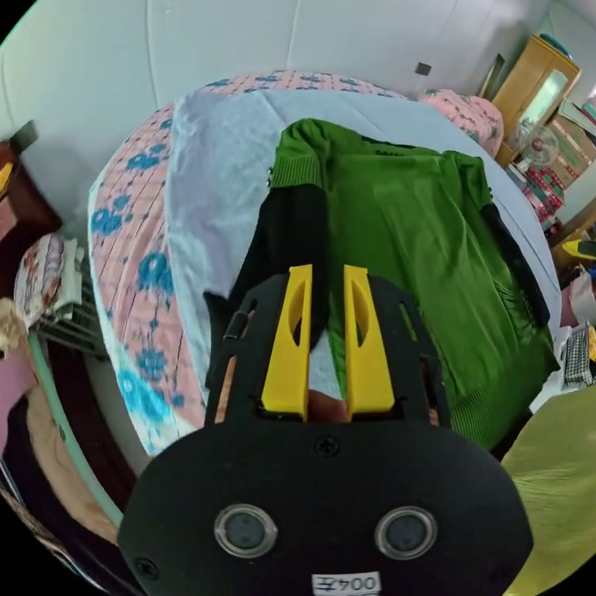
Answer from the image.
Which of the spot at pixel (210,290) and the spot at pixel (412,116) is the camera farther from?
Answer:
spot at pixel (412,116)
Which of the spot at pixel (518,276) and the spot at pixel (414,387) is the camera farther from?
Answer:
spot at pixel (518,276)
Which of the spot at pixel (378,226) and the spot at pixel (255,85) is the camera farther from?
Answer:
spot at pixel (255,85)
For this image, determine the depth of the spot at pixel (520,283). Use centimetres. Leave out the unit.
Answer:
29.6
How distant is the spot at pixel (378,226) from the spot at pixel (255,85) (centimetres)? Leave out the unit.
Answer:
64.0
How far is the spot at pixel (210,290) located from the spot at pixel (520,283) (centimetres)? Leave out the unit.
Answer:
53.7
